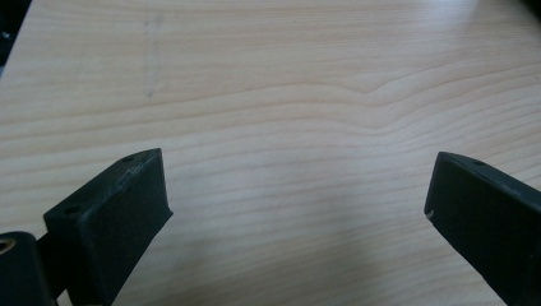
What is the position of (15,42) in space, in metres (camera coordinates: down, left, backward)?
(-0.068, 0.156, -0.169)

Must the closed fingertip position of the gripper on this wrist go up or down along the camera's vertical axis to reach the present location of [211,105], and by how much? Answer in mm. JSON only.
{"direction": "up", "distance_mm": 34}

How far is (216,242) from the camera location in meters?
0.117

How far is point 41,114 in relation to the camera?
0.472 ft

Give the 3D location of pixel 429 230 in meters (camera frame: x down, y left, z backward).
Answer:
(0.034, -0.071, -0.123)

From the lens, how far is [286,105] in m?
0.155

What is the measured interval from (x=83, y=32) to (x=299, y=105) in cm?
14.8

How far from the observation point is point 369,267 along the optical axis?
114 millimetres

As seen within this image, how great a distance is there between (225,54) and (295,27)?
5.4cm

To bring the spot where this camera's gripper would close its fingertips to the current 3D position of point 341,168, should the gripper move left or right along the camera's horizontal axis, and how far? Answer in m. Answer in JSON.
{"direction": "right", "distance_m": 0.025}

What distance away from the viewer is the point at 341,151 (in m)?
0.142

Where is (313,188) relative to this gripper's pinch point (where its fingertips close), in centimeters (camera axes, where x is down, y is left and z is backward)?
(0.9, -1.1, -1.8)

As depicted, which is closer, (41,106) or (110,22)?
(41,106)

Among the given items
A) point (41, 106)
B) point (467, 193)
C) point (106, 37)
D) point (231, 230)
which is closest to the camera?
point (467, 193)

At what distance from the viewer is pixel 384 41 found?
0.606 ft

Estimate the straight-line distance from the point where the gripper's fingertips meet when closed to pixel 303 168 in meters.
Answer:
0.023

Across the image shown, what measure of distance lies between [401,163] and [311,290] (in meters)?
0.076

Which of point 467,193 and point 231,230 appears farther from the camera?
point 231,230

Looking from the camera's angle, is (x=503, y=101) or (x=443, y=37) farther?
(x=443, y=37)

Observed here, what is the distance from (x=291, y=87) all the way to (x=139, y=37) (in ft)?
0.344

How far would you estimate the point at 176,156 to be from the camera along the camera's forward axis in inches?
5.37

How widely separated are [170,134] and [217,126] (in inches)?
0.96

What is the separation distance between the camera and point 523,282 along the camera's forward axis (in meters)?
0.063

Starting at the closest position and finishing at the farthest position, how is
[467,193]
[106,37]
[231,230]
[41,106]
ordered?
[467,193] → [231,230] → [41,106] → [106,37]

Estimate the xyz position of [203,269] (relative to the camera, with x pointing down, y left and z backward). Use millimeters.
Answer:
(47, 27, -111)

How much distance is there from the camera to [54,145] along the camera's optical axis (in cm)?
13.5
